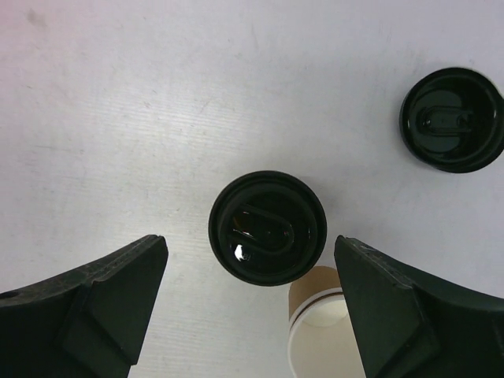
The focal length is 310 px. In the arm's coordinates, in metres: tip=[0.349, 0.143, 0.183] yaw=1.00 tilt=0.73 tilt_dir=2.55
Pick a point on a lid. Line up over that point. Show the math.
Lid: at (266, 224)
Going straight down, the gripper lands at: (244, 200)
Error right in the image ≈ 0.016 m
Error up in the image ≈ -0.018 m
Image right, in the arm's axes = (cos(yaw), sin(yaw)) = (cos(1.00), sin(1.00)) = (0.540, 0.841)
Image up, in the arm's axes = (-sin(yaw), cos(yaw)) = (-0.841, 0.540)
Move = error right * image right + error up * image up = 0.016 * (0.540, 0.841) + (-0.018) * (-0.841, 0.540) = (0.024, 0.004) m
New position = tip + move = (0.349, 0.143) + (0.024, 0.004) = (0.373, 0.147) m
Length of the move = sqrt(0.024^2 + 0.004^2) = 0.024 m
Lined up before the move (within 0.02 m)? 0.024 >= 0.02, so no
